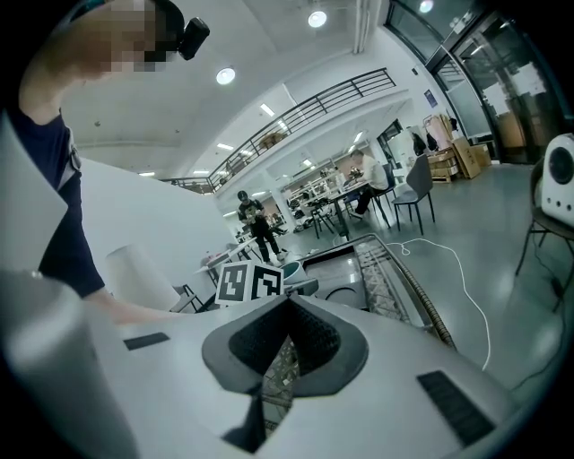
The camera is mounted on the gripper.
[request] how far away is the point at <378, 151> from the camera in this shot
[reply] 5.96 meters.
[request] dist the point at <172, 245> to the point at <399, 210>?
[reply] 4.02 meters.
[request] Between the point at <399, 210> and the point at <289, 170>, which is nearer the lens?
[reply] The point at <399, 210>.
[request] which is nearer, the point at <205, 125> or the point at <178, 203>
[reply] The point at <178, 203>.
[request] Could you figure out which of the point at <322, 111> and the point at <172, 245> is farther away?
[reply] The point at <322, 111>.
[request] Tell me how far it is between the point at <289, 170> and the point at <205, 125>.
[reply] 3.87 meters.
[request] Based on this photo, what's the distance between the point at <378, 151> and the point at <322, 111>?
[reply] 4.62 meters.
